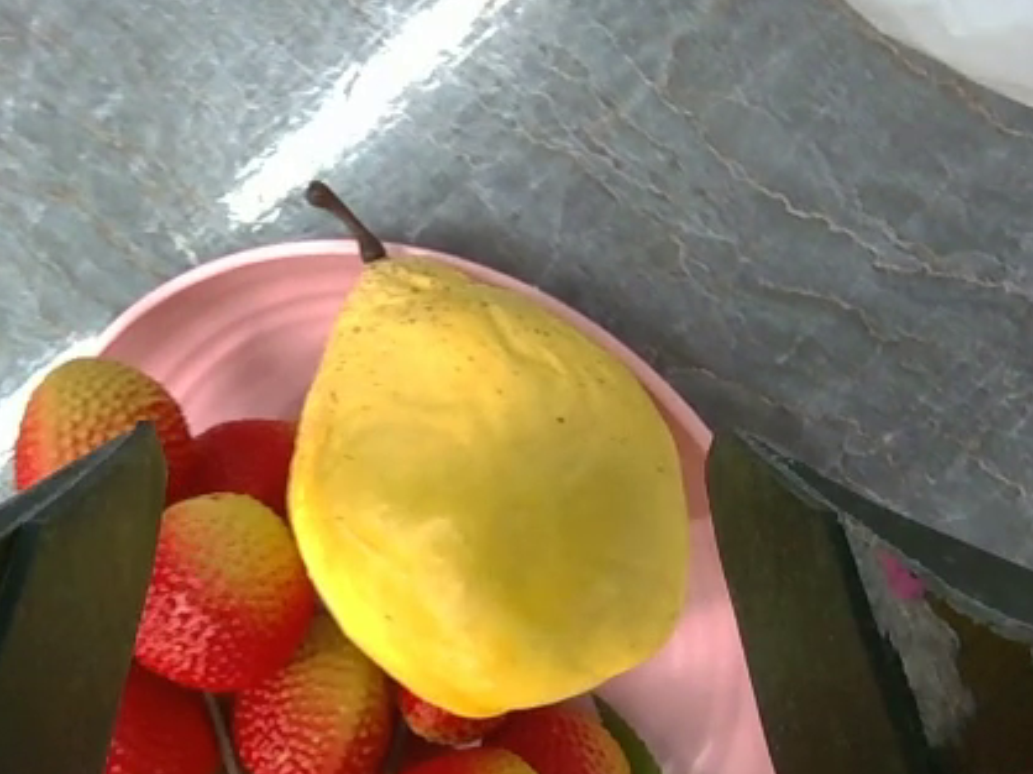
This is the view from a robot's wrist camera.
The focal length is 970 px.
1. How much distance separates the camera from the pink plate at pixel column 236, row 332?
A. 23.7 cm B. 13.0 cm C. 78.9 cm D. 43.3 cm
A
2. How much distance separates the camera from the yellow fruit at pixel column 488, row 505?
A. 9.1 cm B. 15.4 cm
B
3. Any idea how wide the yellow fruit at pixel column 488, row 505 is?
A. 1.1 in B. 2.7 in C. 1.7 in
B
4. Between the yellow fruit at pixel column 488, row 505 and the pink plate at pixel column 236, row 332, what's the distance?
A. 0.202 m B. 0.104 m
B
